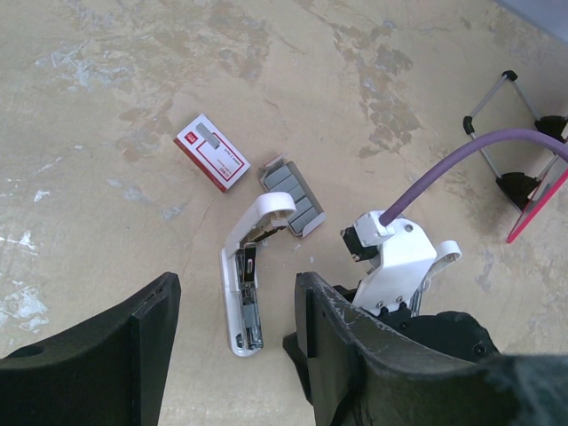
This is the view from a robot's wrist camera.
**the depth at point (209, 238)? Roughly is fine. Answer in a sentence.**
From the look of it, point (209, 238) is 0.36 m from the camera.

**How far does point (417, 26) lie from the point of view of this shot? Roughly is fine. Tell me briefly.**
The range from the camera to point (417, 26) is 0.54 m.

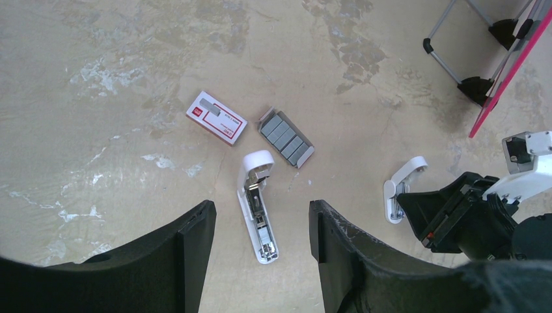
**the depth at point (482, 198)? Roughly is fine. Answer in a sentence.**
From the look of it, point (482, 198) is 0.28 m from the camera.

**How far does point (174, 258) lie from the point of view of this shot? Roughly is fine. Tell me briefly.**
The range from the camera to point (174, 258) is 0.09 m.

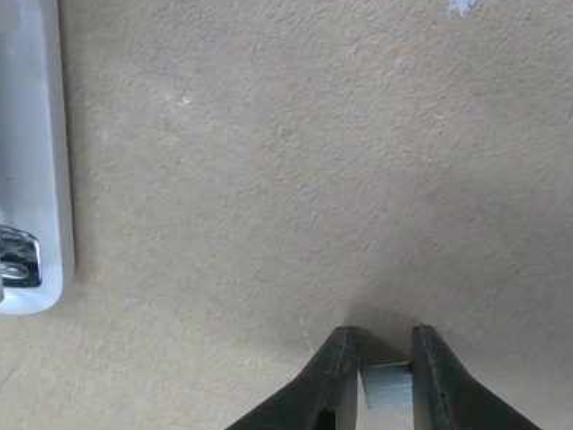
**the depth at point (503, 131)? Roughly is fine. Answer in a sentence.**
From the look of it, point (503, 131) is 0.13 m from the camera.

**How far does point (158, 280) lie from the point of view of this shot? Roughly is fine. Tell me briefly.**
The range from the camera to point (158, 280) is 0.15 m.

